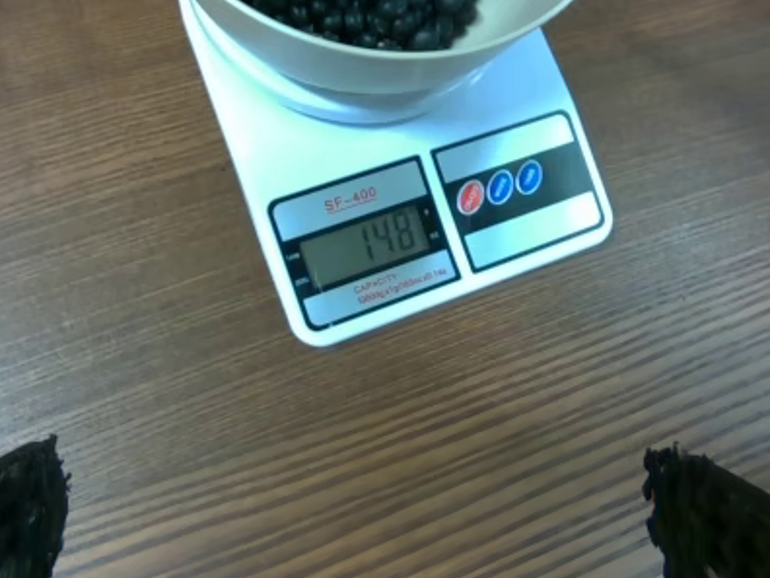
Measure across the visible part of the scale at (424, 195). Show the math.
True span: about 15.1 cm
Edge pixels: (236, 169), (553, 58)
Span in pixels = sqrt((553 - 236)^2 + (169 - 58)^2) = 336 px
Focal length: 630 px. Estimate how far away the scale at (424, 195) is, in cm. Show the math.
Depth = focal length * true span / span in pixels = 630 * 15.1 / 336 = 28.3 cm
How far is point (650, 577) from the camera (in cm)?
27.2
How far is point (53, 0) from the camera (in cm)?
27.9
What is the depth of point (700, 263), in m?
0.30
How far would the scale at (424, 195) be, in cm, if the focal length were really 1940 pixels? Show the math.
Depth = focal length * true span / span in pixels = 1940 * 15.1 / 336 = 87.2 cm
